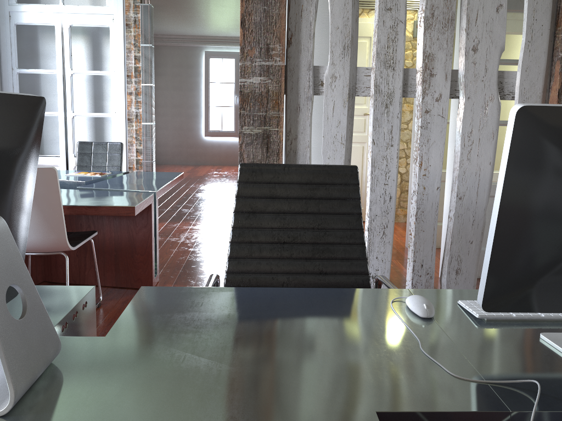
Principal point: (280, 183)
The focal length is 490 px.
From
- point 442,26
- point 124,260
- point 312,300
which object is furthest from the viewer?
point 124,260

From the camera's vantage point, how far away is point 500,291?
3.14ft

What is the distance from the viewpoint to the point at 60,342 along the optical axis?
2.88 ft

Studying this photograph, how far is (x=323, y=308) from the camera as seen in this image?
1158mm

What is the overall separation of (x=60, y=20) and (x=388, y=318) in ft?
16.3

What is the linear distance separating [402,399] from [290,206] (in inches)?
37.1

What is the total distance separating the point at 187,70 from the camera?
11.4 metres

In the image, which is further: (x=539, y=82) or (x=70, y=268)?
(x=70, y=268)

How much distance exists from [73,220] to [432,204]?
2.41 meters

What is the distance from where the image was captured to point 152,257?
327 centimetres

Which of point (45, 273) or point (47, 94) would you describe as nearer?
point (45, 273)

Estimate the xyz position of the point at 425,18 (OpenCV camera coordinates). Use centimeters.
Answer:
(58, -66, 195)

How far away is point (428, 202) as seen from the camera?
2051mm

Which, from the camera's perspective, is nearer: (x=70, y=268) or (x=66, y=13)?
(x=70, y=268)

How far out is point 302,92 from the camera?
1.97 meters

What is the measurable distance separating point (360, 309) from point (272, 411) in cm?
46

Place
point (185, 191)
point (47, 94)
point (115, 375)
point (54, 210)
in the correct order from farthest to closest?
point (185, 191) > point (47, 94) > point (54, 210) > point (115, 375)

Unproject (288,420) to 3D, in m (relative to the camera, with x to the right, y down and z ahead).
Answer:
(0.01, 0.36, 0.73)

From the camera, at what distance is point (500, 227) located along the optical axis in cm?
92

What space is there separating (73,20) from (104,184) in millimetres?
2267

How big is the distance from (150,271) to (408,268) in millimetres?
1872

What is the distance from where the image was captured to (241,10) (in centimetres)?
188

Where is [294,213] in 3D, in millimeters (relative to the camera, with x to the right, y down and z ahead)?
(48, 104, 1679)
